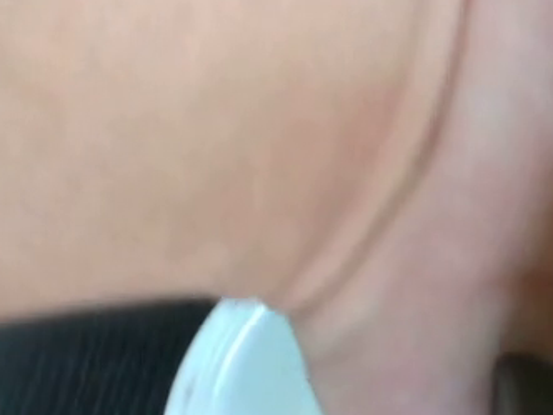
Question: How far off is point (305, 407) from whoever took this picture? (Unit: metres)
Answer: About 0.299 m.

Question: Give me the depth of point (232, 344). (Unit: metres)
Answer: 0.292 m.

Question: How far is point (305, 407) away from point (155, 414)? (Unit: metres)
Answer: Somewhere around 0.046 m.

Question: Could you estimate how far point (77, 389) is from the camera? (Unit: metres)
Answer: I'd estimate 0.310 m.

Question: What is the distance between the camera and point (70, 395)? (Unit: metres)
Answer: About 0.311 m from the camera.

